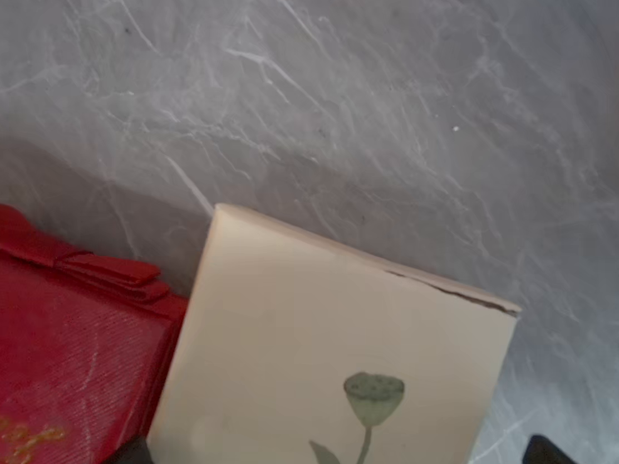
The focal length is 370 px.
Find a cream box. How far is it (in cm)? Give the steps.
Pixel: (304, 333)
Endpoints: (171, 365), (467, 463)
Apparent span = sqrt((467 - 171)^2 + (463 - 365)^2) = 312 px
Physical span: about 8.5 cm
Distance from the camera = focal length * physical span / apparent span = 370 * 8.5 / 312 = 10.1 cm
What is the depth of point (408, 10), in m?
0.133
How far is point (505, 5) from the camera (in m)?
0.134
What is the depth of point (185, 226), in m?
0.135
